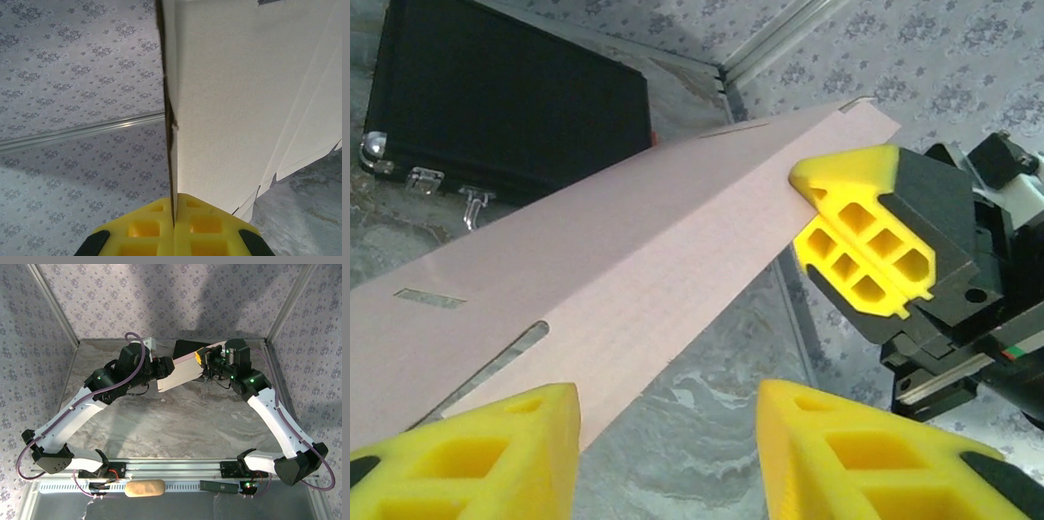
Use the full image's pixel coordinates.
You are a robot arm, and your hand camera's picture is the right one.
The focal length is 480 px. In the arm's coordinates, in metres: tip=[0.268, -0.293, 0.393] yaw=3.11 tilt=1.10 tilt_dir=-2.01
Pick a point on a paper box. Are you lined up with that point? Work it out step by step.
Paper box: pixel (666, 240)
Spot straight below the gripper: (609, 419)
Offset right in the image ~ 0.018 m
Offset up in the image ~ 0.052 m
Image right, in the arm's axes = (cos(yaw), sin(yaw)) = (cos(3.11), sin(3.11)) = (-1.000, 0.032)
Image up, in the arm's axes = (-sin(yaw), cos(yaw)) = (-0.032, -1.000)
Move = offset right * image right + offset up * image up = 0.018 * (-1.000, 0.032) + 0.052 * (-0.032, -1.000) = (-0.020, -0.051) m
Target = tip + move = (0.268, -0.293) + (-0.020, -0.051) = (0.248, -0.344) m
Distance to move = sqrt((-0.020)**2 + (-0.051)**2) = 0.055 m
Lined up (within 0.02 m)? 0.055 >= 0.02, so no
